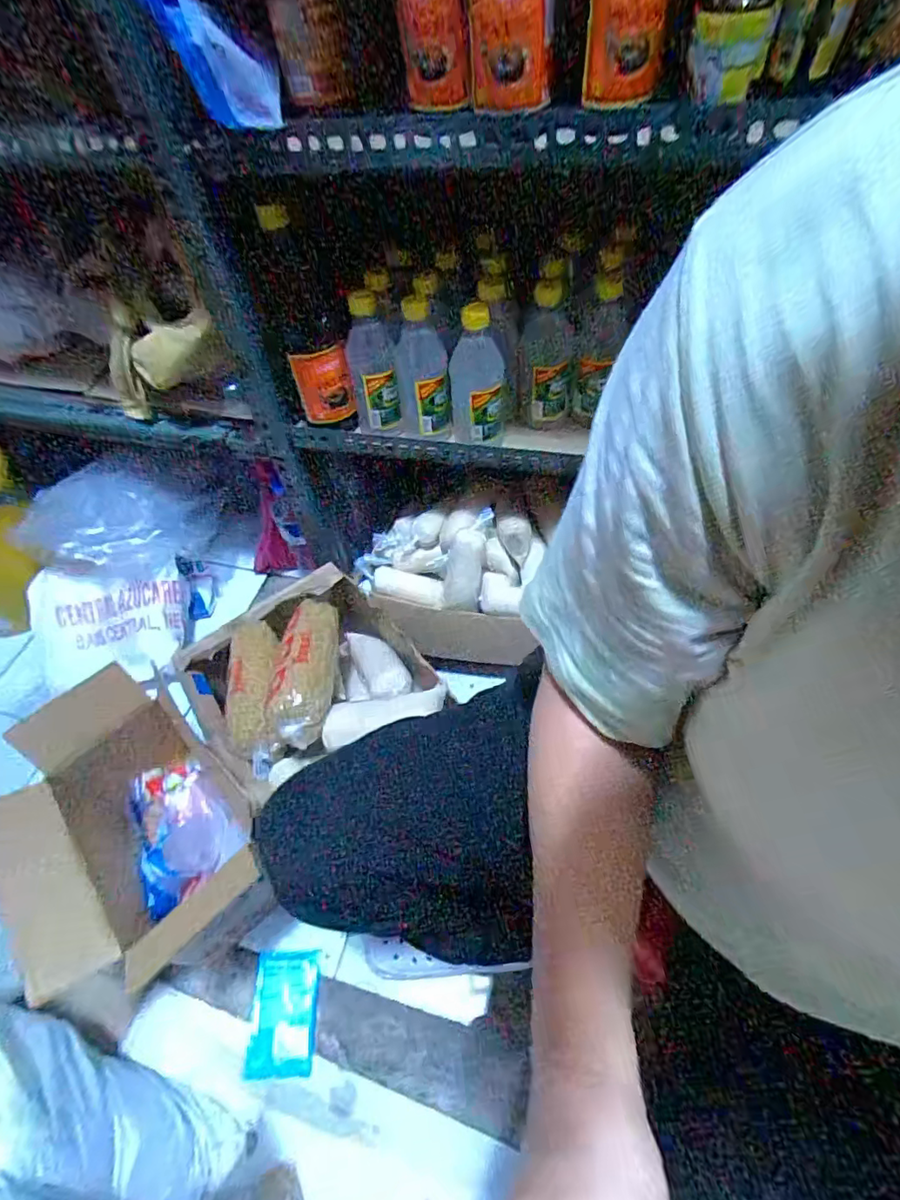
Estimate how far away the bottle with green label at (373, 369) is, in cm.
66.4
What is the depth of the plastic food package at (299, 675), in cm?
69.2
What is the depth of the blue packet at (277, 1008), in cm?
68.1
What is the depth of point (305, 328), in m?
0.600
